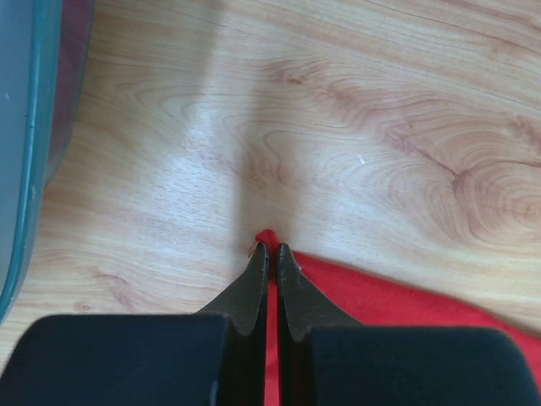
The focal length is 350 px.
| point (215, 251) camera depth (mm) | 153 |
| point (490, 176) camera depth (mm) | 141 |
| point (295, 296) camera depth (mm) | 89 |
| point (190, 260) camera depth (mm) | 154 |
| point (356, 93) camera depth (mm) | 130 |
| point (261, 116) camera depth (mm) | 132 |
